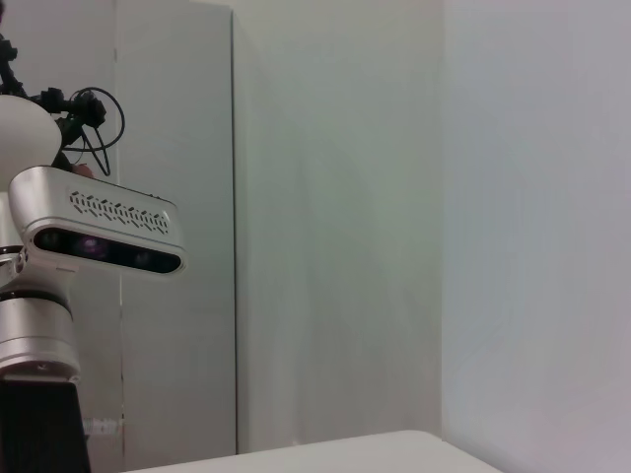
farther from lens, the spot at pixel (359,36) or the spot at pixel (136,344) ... the spot at pixel (136,344)
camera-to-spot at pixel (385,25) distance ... 1.10 m
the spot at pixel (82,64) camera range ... 1.65 m
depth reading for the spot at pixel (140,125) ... 1.68 m
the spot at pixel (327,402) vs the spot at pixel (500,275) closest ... the spot at pixel (500,275)
